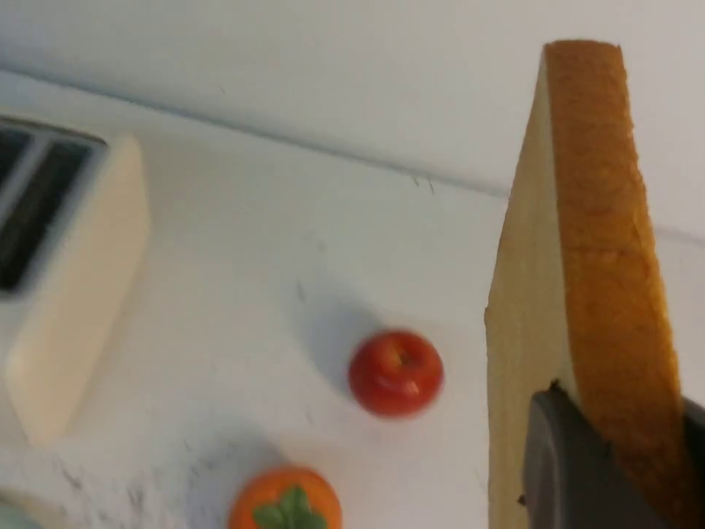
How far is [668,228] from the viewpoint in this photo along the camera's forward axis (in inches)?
29.46

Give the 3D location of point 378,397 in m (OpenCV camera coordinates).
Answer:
(0.021, 0.106, 0.530)

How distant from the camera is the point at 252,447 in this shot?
0.540m

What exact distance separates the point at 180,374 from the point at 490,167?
395 mm

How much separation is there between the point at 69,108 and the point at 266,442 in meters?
0.428

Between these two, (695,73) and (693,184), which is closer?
(695,73)

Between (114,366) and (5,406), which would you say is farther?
(114,366)

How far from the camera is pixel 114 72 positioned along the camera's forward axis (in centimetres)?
72.8

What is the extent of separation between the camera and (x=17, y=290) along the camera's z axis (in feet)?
1.341

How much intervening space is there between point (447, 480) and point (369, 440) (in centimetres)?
7.2

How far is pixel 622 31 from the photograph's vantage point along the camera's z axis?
22.60 inches

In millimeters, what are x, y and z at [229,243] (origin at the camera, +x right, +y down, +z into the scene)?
(-120, -20, 648)

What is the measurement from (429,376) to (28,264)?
0.301m

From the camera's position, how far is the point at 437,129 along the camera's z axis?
0.703 metres

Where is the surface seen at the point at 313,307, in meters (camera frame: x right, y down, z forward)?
(-0.036, 0.040, 0.623)

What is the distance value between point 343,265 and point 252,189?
0.127m

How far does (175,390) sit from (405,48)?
1.228 feet

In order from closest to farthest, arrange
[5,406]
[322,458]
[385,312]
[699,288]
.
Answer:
1. [5,406]
2. [322,458]
3. [385,312]
4. [699,288]

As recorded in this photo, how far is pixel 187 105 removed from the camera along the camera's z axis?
74.5 cm

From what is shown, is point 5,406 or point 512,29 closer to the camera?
point 5,406

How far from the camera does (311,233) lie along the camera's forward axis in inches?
26.41

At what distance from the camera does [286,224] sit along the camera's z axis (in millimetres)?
672

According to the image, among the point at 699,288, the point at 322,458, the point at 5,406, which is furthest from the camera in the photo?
the point at 699,288
